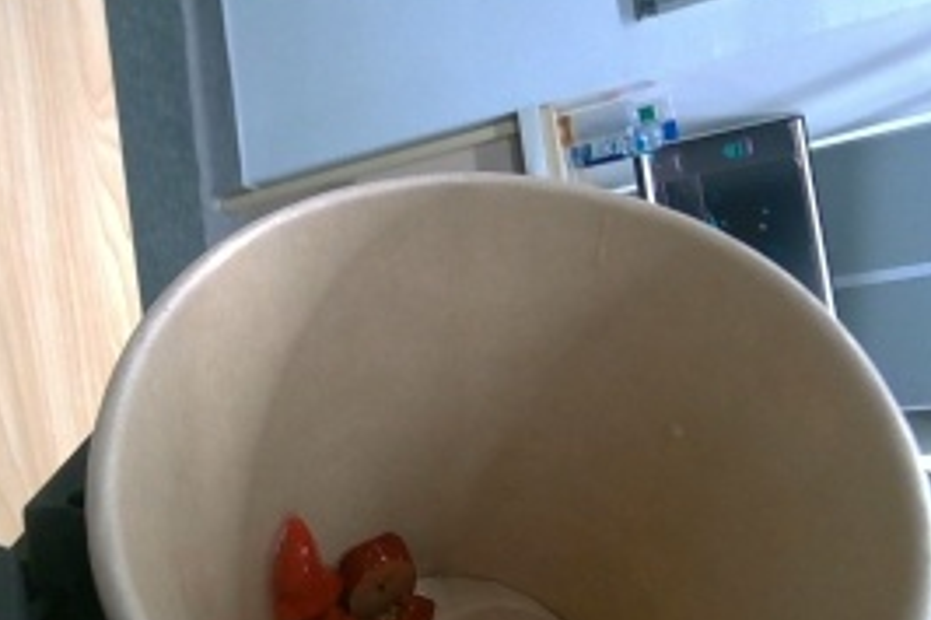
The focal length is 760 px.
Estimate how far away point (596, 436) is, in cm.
11.6
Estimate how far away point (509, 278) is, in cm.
10.6
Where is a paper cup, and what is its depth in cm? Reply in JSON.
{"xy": [516, 488], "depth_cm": 13.4}
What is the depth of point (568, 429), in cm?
12.0
